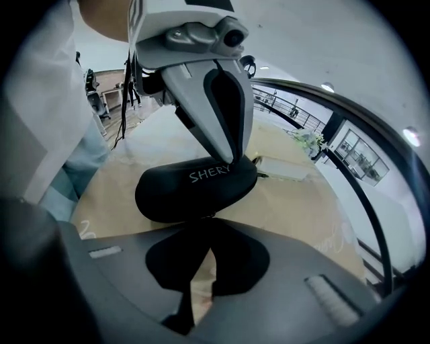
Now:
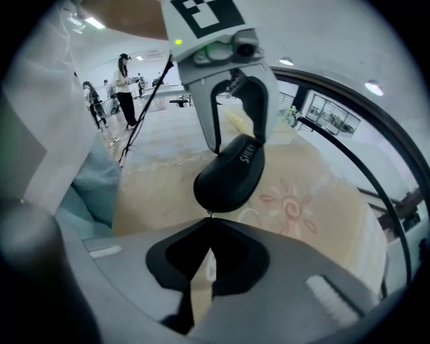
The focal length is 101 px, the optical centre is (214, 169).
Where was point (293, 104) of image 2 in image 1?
[322, 132]
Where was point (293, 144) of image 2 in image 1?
[307, 180]
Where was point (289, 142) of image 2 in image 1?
[302, 178]
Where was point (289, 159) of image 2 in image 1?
[290, 202]
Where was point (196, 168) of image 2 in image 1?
hidden
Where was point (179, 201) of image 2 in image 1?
[128, 205]
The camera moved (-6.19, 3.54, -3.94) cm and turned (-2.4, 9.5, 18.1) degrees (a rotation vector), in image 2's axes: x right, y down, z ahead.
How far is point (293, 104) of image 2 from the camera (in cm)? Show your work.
Same point in image 1: (322, 132)
Lens distortion: too large to triangulate
Estimated depth ≈ 39.2 cm
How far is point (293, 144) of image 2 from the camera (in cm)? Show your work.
Same point in image 1: (307, 180)
Lens distortion: too large to triangulate
Estimated depth ≈ 27.4 cm
